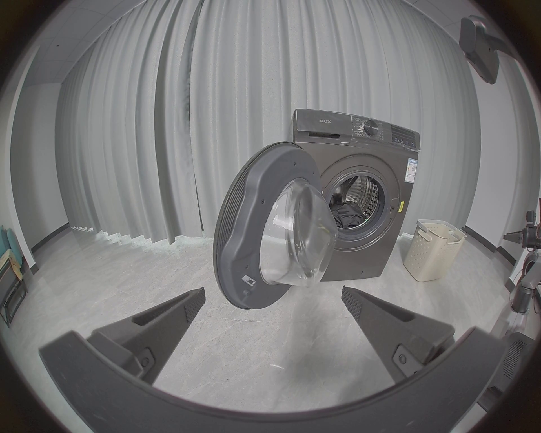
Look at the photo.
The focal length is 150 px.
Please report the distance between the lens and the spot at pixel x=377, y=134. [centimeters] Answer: 44.0 cm
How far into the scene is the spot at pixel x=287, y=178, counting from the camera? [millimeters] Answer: 296 mm
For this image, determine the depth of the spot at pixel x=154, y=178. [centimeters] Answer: 94.4 cm
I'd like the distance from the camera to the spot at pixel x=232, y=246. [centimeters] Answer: 22.8 cm
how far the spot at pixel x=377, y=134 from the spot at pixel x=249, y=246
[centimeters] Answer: 61.5 cm
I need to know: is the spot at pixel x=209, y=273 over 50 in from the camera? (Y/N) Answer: N
